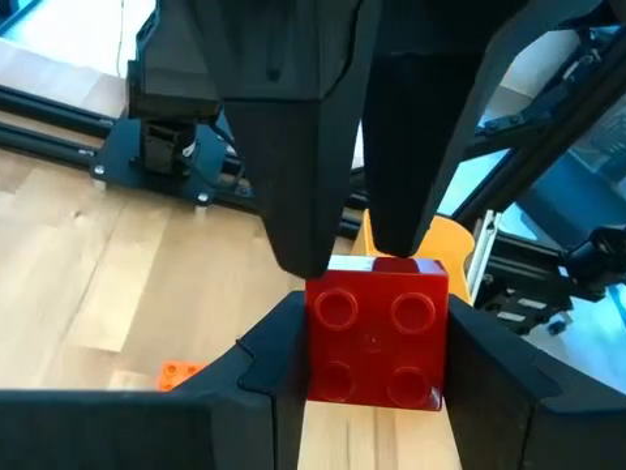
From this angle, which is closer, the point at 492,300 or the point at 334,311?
the point at 334,311

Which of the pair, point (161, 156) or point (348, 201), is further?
point (348, 201)

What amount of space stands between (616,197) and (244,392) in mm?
1868

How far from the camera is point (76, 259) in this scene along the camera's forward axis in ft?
1.327

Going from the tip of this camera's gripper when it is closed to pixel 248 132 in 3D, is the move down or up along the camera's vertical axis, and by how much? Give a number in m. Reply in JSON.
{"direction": "up", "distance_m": 0.041}

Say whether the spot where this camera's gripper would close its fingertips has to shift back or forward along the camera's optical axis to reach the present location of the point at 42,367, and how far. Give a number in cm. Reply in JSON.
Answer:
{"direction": "forward", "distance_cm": 23.1}

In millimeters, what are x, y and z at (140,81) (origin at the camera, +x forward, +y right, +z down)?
(367, -147, -131)

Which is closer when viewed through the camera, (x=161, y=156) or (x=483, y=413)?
(x=483, y=413)

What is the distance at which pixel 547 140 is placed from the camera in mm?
419

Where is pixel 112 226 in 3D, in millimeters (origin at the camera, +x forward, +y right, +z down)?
(440, -204, -9)

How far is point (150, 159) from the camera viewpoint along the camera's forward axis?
45.3 centimetres

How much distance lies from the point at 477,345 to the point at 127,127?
0.511 metres

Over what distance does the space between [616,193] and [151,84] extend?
1724 millimetres

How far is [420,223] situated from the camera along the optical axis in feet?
0.355

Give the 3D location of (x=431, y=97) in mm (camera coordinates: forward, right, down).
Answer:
(104, 30, -34)

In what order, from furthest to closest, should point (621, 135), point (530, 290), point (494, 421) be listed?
point (621, 135) > point (530, 290) > point (494, 421)

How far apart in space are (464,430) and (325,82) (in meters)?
0.070

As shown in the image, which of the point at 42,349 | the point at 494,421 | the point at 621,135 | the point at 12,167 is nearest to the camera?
the point at 494,421

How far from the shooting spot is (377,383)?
0.094 metres

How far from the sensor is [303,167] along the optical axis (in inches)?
3.11

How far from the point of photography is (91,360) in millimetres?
354

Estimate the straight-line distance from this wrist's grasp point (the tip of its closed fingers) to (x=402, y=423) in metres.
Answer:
0.350

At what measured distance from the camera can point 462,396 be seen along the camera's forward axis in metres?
0.081

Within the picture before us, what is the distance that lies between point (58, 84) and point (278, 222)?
577 mm

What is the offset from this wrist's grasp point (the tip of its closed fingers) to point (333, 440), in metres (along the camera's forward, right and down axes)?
(0.268, 0.003, 0.165)

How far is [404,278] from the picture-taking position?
9.0 centimetres
